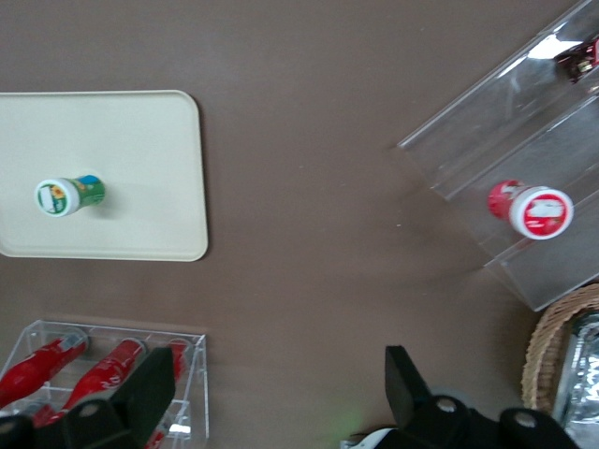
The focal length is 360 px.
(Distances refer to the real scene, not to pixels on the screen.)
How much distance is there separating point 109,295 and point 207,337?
18.9 cm

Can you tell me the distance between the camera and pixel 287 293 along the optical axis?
605 millimetres

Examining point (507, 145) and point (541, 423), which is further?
point (507, 145)

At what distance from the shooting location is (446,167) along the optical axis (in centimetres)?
53.2

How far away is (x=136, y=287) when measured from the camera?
0.625m

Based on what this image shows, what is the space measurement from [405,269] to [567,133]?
29.8cm

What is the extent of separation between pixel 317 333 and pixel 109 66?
0.534m

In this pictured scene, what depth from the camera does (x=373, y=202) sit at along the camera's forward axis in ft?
1.820

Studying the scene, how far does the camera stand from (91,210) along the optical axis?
0.594 metres

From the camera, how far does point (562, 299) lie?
54.5 centimetres

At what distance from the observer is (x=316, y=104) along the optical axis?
52.5 centimetres

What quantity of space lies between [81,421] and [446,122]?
538mm

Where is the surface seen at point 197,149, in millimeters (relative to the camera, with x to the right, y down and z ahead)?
(-164, -117, 553)

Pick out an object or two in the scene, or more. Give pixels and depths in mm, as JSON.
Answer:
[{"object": "gum", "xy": [66, 194], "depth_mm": 503}, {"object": "tray", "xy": [141, 139], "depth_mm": 557}]

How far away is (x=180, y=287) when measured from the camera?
61.8 centimetres

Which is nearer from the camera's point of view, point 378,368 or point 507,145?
point 507,145

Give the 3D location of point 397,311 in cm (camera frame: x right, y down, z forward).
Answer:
(15.5, 14.3, 59.7)

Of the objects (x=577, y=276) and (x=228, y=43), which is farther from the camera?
(x=228, y=43)
